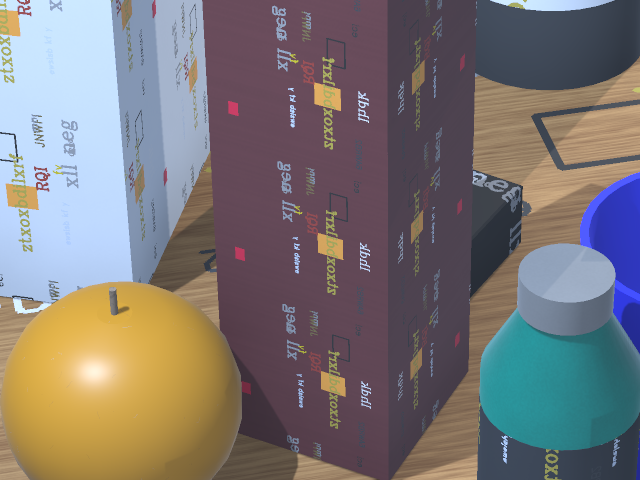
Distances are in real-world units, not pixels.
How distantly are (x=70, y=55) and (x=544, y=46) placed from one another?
25.3cm

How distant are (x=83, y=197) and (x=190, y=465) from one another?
14.0cm

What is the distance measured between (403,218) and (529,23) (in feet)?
0.849

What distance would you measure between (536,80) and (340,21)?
0.315 metres

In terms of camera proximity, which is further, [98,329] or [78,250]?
[78,250]

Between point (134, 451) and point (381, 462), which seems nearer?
point (134, 451)

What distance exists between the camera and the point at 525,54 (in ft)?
3.546

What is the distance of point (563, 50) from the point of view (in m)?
1.078

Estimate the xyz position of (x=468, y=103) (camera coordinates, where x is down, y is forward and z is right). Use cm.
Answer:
(-4.7, 86.2, 5.1)

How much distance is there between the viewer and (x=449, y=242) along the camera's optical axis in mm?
882

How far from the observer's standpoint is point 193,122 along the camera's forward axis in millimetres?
1023

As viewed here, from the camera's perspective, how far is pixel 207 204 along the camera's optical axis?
1.028m

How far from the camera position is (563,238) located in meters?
1.005

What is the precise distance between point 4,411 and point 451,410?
6.62 inches

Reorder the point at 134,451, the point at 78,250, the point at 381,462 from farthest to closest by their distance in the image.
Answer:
the point at 78,250
the point at 381,462
the point at 134,451

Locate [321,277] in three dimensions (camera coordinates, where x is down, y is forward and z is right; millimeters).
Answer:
(13, 850, 1)

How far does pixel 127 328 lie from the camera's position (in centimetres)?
84.3

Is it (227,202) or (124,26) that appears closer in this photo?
(227,202)

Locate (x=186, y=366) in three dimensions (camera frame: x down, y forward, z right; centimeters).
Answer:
(4.2, 84.1, -4.4)

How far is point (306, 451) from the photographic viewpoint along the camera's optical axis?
902 mm

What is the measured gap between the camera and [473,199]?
0.978 metres

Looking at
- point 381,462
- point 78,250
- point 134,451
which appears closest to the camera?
point 134,451

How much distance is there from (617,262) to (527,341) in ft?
0.320
